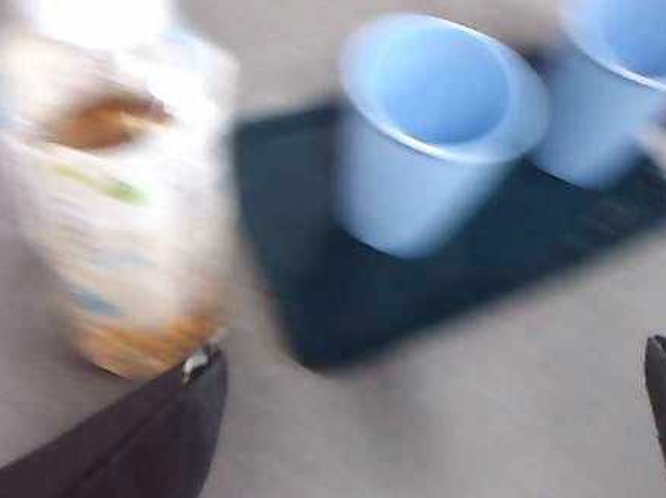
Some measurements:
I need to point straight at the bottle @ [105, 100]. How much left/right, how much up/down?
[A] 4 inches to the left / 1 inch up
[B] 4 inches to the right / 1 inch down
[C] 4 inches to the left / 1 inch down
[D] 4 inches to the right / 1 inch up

A

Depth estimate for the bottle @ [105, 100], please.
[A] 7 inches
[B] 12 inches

A

